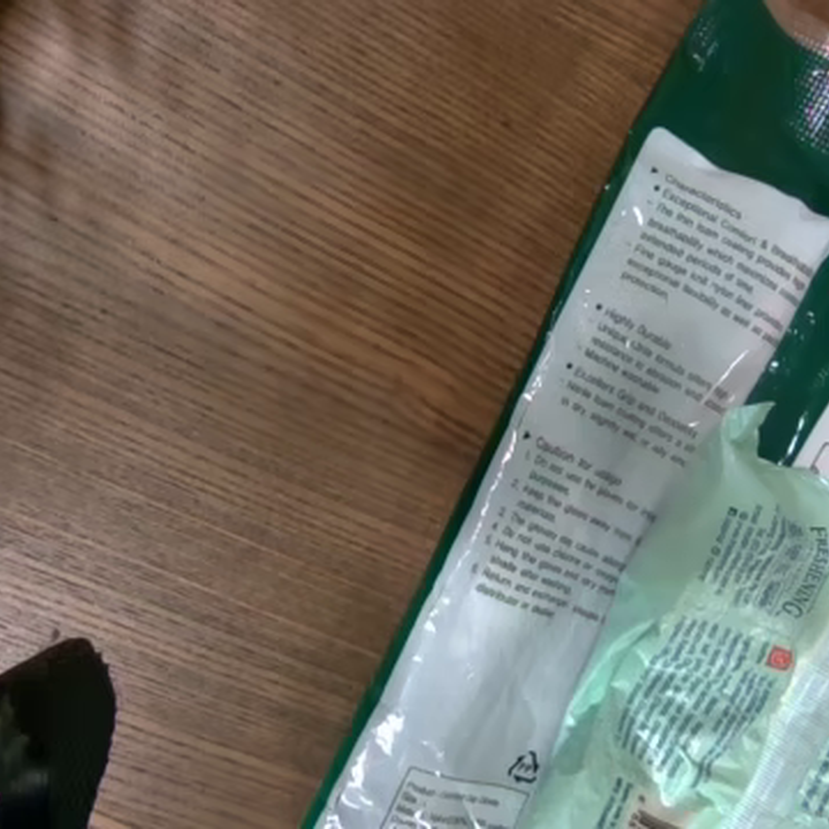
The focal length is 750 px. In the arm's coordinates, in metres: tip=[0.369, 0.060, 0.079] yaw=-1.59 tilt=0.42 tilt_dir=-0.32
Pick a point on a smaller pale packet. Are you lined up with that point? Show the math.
Smaller pale packet: at (784, 576)
Going straight down, the gripper lands at: (450, 531)
Error right in the picture ~ 0.065 m
Error up in the picture ~ -0.002 m
Picture right, in the arm's axes = (cos(yaw), sin(yaw)) = (cos(-1.59), sin(-1.59)) = (-0.019, -1.000)
Picture up, in the arm's axes = (-sin(yaw), cos(yaw)) = (1.000, -0.019)
Move = error right * picture right + error up * picture up = 0.065 * (-0.019, -1.000) + (-0.002) * (1.000, -0.019) = (-0.003, -0.065) m
Goal = tip + move = (0.369, 0.060) + (-0.003, -0.065) = (0.366, -0.005) m
Length of the move = sqrt((-0.003)**2 + (-0.065)**2) = 0.065 m
Lined up (within 0.02 m)? 0.065 >= 0.02, so no
